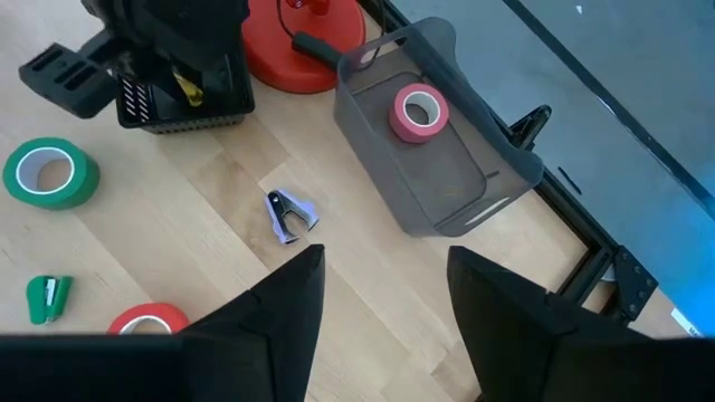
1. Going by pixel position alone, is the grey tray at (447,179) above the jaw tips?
Yes.
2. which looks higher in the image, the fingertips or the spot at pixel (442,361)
The fingertips.
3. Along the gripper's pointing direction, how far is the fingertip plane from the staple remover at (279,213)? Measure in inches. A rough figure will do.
9 inches.
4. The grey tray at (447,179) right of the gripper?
Yes.
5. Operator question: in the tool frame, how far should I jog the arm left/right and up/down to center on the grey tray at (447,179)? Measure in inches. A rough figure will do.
Right by 4 inches, then down by 3 inches.
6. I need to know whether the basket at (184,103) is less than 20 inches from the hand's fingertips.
Yes.
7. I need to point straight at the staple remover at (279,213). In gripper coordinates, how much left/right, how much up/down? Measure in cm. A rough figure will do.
Left by 9 centimeters, then down by 8 centimeters.
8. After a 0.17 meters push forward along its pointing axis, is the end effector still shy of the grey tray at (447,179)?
Yes.
